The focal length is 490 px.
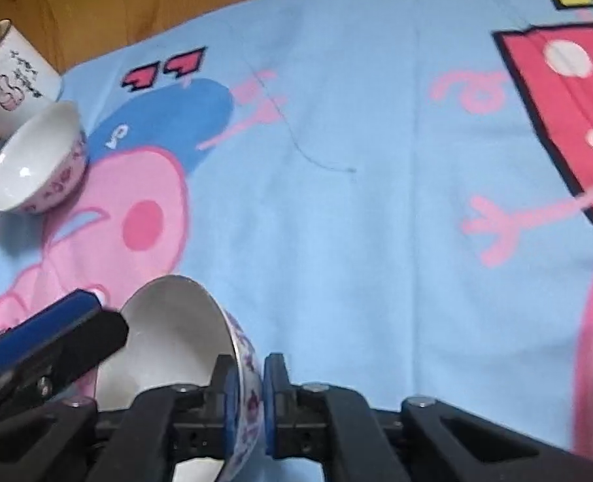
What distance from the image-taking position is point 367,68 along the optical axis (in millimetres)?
262

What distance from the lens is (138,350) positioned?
6.81 inches

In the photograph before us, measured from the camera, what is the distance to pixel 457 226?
0.654 feet

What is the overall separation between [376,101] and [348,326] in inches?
4.76

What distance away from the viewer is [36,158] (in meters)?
0.321

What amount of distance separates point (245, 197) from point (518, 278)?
0.141 meters

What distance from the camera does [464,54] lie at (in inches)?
9.48

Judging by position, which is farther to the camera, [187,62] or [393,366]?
[187,62]

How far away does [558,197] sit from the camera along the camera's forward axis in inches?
7.33

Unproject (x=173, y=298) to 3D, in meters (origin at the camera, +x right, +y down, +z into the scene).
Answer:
(-0.043, 0.020, 0.167)

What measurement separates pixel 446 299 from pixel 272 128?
13.8 cm

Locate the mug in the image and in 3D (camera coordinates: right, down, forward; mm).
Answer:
[1, 82], at (-248, -138, 346)

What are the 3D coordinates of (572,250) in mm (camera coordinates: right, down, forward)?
(112, 3, 174)

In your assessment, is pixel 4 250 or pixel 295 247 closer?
pixel 295 247

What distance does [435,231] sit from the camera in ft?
0.665

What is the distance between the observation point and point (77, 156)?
29.0cm

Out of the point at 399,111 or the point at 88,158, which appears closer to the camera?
the point at 399,111

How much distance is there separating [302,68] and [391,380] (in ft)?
0.623
